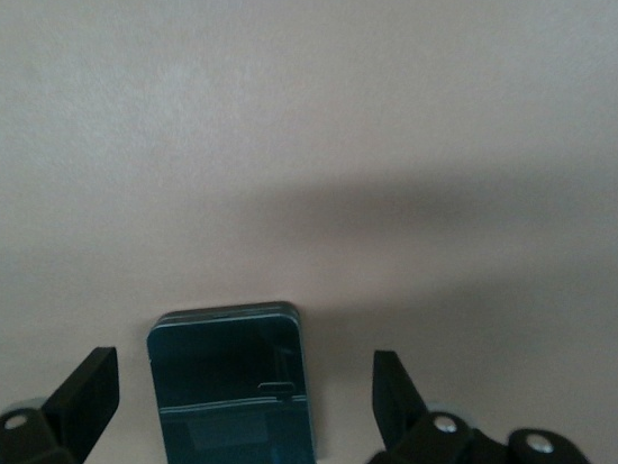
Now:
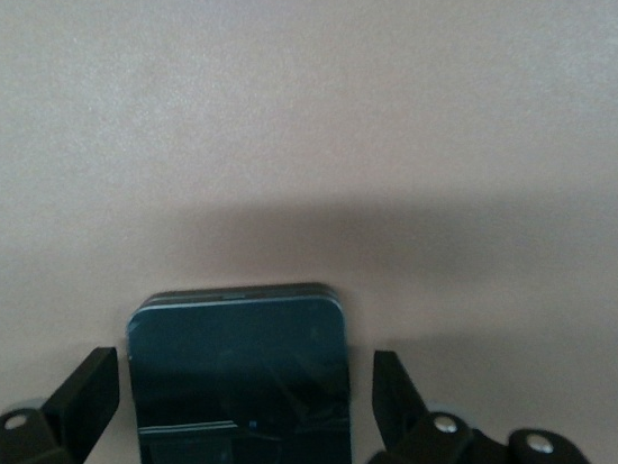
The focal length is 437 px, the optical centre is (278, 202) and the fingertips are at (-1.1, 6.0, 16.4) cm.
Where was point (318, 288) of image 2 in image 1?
[284, 306]
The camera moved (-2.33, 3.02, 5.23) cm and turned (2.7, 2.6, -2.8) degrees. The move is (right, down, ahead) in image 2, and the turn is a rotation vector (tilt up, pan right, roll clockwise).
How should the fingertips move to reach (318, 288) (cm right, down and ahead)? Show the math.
In image 1: (284, 306)
Lens distortion: small
With the camera's turn undone = (284, 306) rotated by (-2.7, -2.6, 2.8) degrees = (258, 328)
Disparity in x = 258 - 318 = -60 px
Pixels from centre = 258 - 278 = -20 px
Depth = (focal length * move right - pixels from centre * move ahead) / disparity = (437 * (-2.33) - (-20) * 5.23) / (-60) = (-1018.21 - (-104.6)) / (-60) = -913.61 / (-60) = 15.2 cm
Right of the camera = (x - centre x) * depth / focal length = (318 - 278) * 15.2 / 437 = 1.4 cm
Down from the camera = (y - centre y) * depth / focal length = (288 - 202) * 15.2 / 437 = 3.0 cm
Offset = (right, down, depth) - fingertips = (1.4, 3.0, 15.2) - (-1.1, 6.0, 16.4) = (2.5, -3.0, -1.2) cm
Would closing now pinch that exact spot? no
